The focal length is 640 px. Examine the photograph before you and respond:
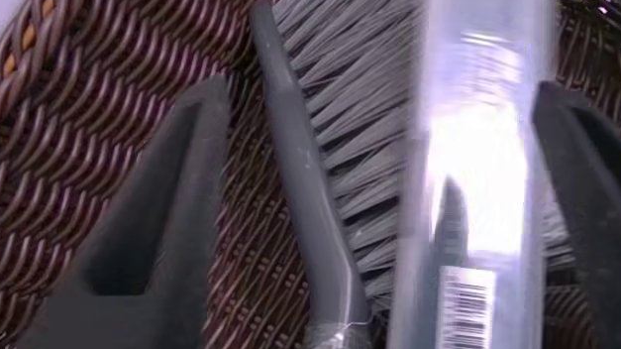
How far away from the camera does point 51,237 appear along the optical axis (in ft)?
0.701

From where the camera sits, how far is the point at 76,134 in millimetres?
203

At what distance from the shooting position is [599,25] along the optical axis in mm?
232

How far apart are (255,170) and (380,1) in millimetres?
90

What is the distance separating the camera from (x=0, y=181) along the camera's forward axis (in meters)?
0.188

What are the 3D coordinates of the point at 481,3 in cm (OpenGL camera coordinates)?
(4.7, 4.7, -17.0)

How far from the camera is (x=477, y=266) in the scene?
6.26 inches

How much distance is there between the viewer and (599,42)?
234 millimetres

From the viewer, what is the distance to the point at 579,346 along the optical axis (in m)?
0.169

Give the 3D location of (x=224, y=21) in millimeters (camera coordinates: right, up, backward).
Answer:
(-32, 57, -235)

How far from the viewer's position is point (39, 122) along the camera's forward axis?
0.624ft

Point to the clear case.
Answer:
(472, 235)
